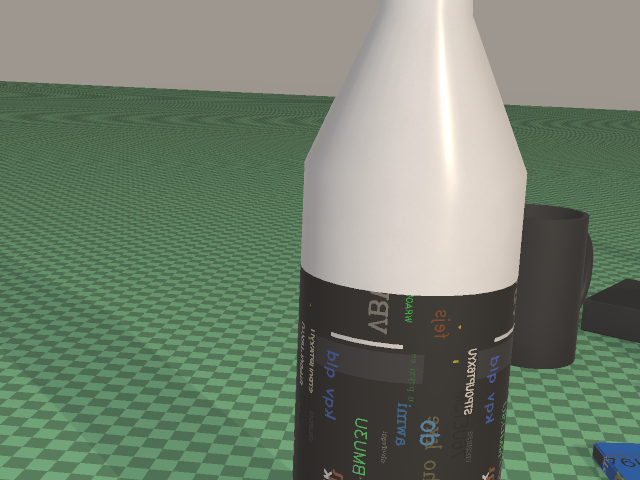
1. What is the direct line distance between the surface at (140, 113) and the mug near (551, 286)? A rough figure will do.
257 cm.
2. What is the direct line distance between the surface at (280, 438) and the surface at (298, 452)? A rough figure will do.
22 cm.
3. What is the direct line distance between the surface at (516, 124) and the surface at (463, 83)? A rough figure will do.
311 cm.
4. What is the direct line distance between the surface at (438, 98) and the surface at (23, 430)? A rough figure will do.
36 cm.
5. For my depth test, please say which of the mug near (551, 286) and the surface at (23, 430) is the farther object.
The mug near (551, 286).
